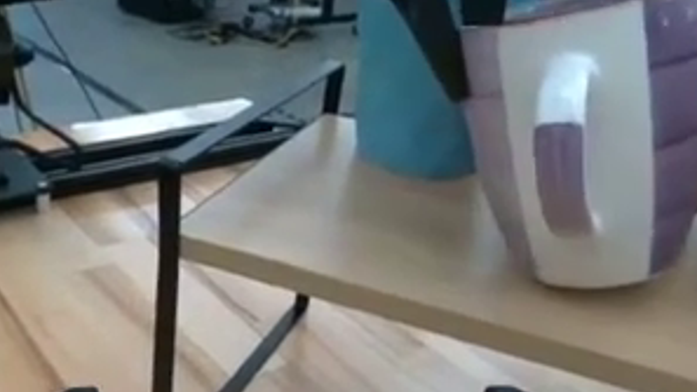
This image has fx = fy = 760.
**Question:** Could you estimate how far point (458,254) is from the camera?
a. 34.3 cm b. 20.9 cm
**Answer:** a

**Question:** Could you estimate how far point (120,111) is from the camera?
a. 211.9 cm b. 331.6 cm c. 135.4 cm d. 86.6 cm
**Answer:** b

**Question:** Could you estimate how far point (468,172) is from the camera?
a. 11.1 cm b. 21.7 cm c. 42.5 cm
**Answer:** c

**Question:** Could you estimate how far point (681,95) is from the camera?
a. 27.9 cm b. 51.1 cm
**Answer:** a

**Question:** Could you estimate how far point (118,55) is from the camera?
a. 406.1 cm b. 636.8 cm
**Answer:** a

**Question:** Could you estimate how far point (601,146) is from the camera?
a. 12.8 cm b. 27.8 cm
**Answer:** b

